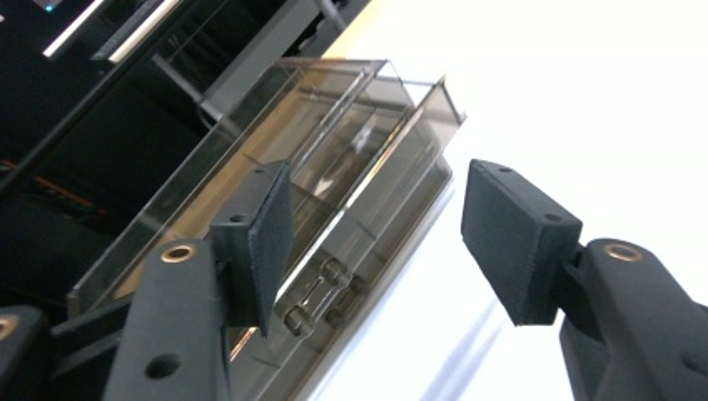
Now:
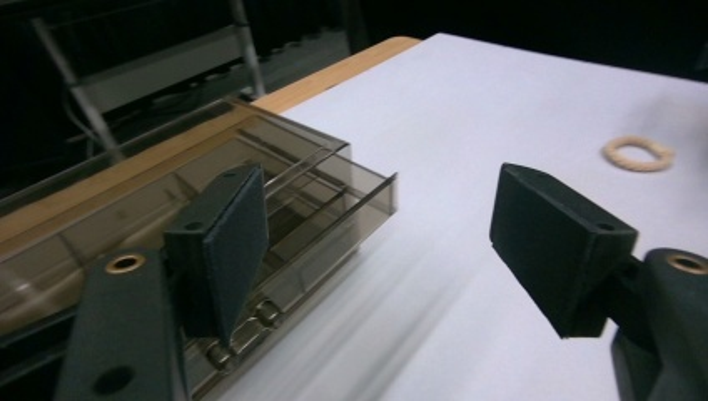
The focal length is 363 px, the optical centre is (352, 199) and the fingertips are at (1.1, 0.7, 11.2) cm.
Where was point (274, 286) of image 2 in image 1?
[334, 241]
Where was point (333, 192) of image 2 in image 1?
[396, 119]
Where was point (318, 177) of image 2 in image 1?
[376, 108]
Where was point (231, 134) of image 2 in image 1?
[293, 96]
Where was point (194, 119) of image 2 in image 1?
[253, 94]
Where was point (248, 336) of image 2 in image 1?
[320, 297]
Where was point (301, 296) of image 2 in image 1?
[374, 242]
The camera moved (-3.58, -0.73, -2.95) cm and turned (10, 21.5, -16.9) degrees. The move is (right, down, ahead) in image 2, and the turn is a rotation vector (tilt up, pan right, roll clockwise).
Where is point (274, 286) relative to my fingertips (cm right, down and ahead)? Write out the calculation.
Same point in image 1: (334, 241)
Lens distortion: small
Corrected for the turn = (334, 241) rotated by (-10, -21.5, 16.9) degrees = (162, 285)
Parallax in x = 162 - 274 = -112 px
Pixels from centre = 162 - 352 = -190 px
Depth = (focal length * move right - pixels from centre * move ahead) / parallax = (363 * (-3.58) - (-190) * (-2.95)) / (-112) = (-1299.54 - 560.5) / (-112) = -1860.04 / (-112) = 16.6 cm
Right of the camera = (x - centre x) * depth / focal length = (274 - 352) * 16.6 / 363 = -3.6 cm
Down from the camera = (y - centre y) * depth / focal length = (286 - 199) * 16.6 / 363 = 4.0 cm
Offset = (right, down, depth) - fingertips = (-3.6, 4.0, 16.6) - (1.1, 0.7, 11.2) = (-4.7, 3.3, 5.4) cm
Between the fingers? no
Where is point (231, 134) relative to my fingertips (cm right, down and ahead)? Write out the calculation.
Same point in image 1: (293, 96)
Lens distortion: small
Corrected for the turn = (293, 96) rotated by (-10, -21.5, 16.9) degrees = (172, 118)
Parallax in x = 172 - 231 = -59 px
Pixels from centre = 172 - 352 = -180 px
Depth = (focal length * move right - pixels from centre * move ahead) / parallax = (363 * (-3.58) - (-180) * (-2.95)) / (-59) = (-1299.54 - 531) / (-59) = -1830.54 / (-59) = 31.0 cm
Right of the camera = (x - centre x) * depth / focal length = (231 - 352) * 31.0 / 363 = -10.3 cm
Down from the camera = (y - centre y) * depth / focal length = (134 - 199) * 31.0 / 363 = -5.6 cm
Offset = (right, down, depth) - fingertips = (-10.3, -5.6, 31.0) - (1.1, 0.7, 11.2) = (-11.4, -6.3, 19.8) cm
Between the fingers? no
